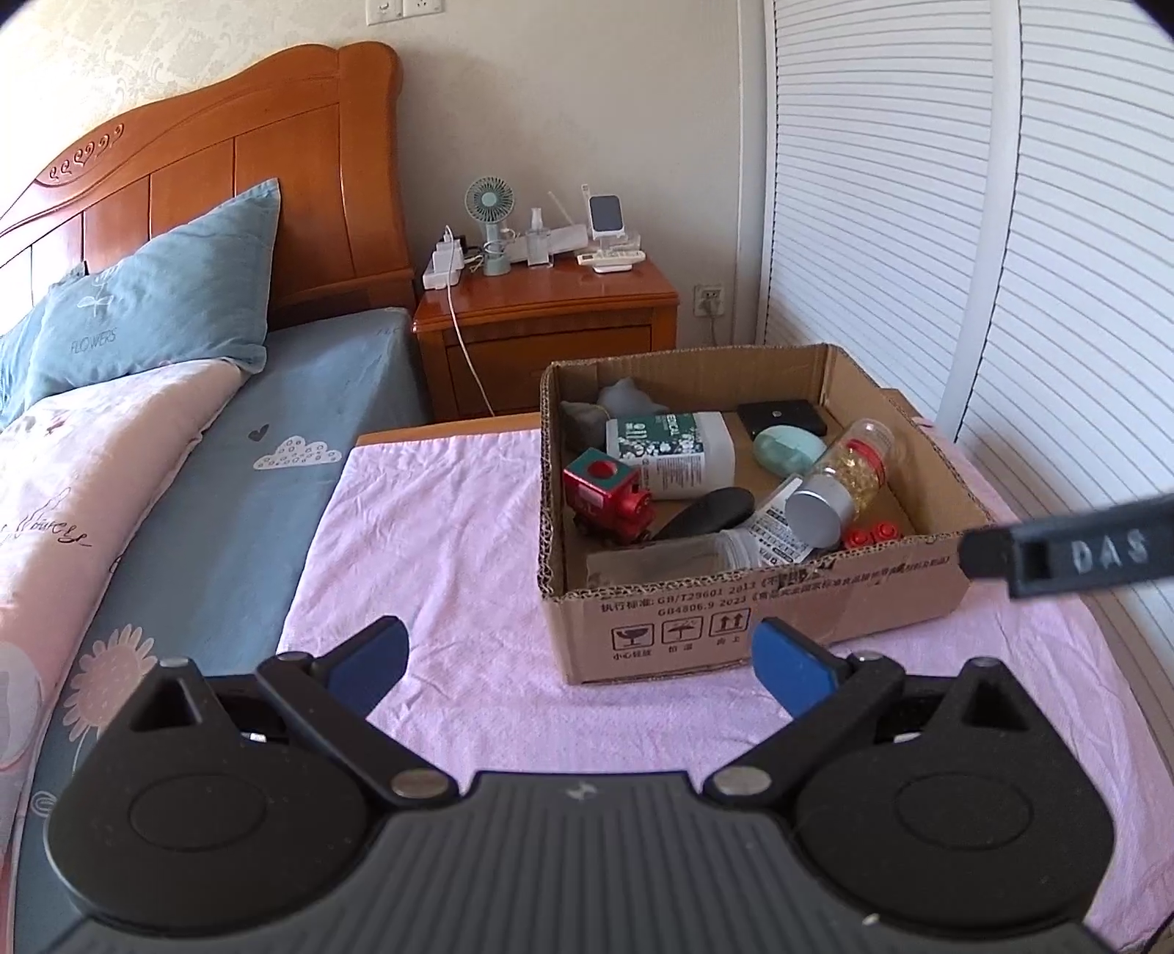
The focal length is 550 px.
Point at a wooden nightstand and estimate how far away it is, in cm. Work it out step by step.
Pixel: (542, 322)
Edges: (420, 358), (678, 305)
Size in pixels = √((678 − 420)² + (358 − 305)²) = 263 px
Actual size ≈ 47.6 cm
Distance from the camera = focal length × actual size / size in pixels = 550 × 47.6 / 263 = 99.5 cm
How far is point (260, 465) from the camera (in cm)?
62.9
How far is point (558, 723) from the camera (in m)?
0.269
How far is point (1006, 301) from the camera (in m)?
0.482
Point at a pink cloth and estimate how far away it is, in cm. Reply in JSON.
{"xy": [440, 543], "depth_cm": 38.0}
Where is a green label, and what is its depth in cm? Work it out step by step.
Pixel: (671, 450)
Edges: (617, 438), (697, 433)
Size in pixels = √((697 − 617)² + (438 − 433)²) = 80 px
Actual size ≈ 5.4 cm
Distance from the camera = focal length × actual size / size in pixels = 550 × 5.4 / 80 = 37.1 cm
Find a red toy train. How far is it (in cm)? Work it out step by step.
Pixel: (608, 500)
Edges: (567, 466), (651, 521)
Size in pixels = √((651 − 567)² + (521 − 466)²) = 100 px
Actual size ≈ 5.9 cm
Distance from the camera = focal length × actual size / size in pixels = 550 × 5.9 / 100 = 32.5 cm
